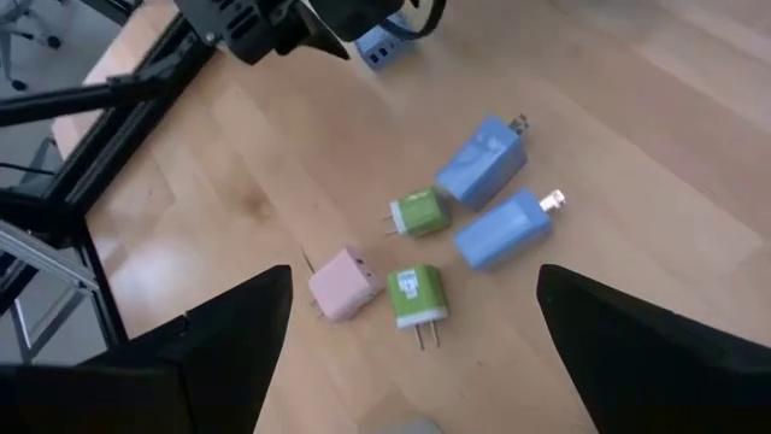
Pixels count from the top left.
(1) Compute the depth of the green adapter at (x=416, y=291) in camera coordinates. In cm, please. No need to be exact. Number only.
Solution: 27
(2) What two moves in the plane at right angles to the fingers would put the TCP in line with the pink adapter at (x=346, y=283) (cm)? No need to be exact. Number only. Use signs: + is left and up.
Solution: [+4, -10]
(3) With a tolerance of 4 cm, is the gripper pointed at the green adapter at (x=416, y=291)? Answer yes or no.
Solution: No
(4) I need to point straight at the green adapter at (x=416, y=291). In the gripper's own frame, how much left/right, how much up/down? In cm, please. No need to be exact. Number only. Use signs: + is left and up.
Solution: [-1, -9]
